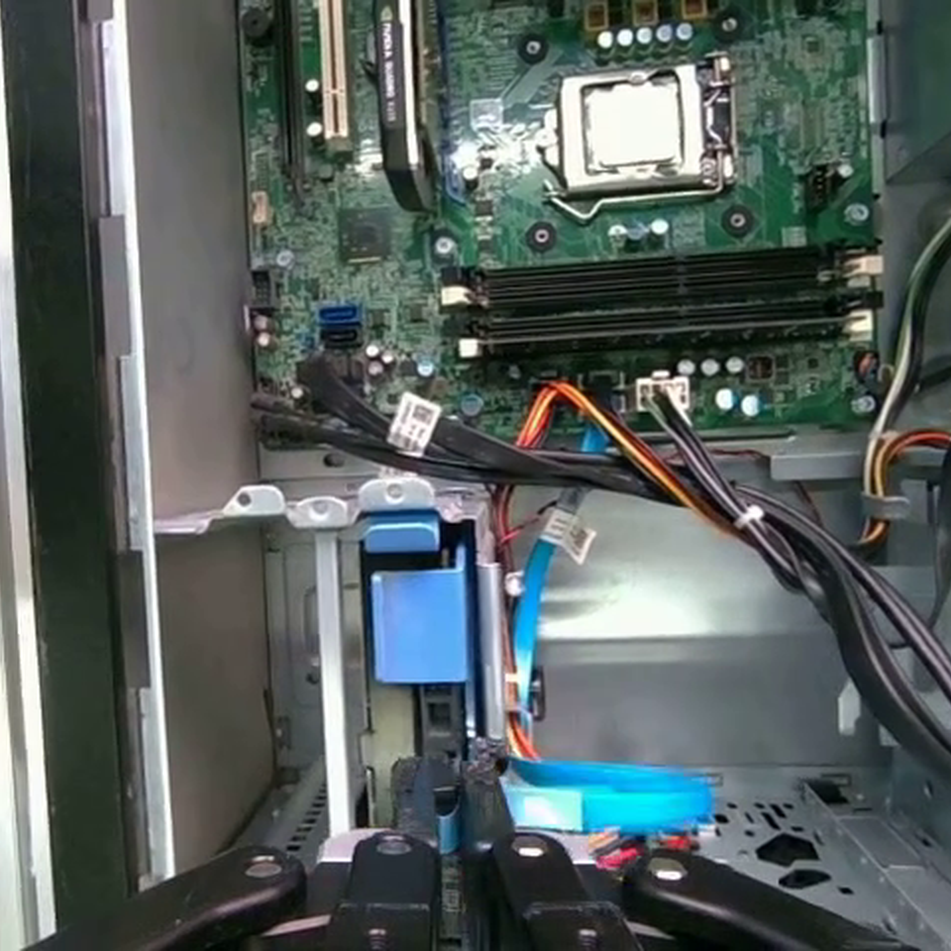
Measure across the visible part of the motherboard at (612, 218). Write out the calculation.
Physical size ≈ 24.3 cm
Edges: (250, 218), (874, 218)
Size in the image = 874 - 250 = 624 px
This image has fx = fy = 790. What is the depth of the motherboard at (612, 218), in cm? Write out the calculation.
Distance = focal length · physical size / size in the image = 790 · 24.3 / 624 = 30.8 cm
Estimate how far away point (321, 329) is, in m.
0.322
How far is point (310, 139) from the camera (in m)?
0.320
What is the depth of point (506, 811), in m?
0.132
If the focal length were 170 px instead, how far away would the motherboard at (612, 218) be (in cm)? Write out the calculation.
Distance = focal length · physical size / size in the image = 170 · 24.3 / 624 = 6.6 cm
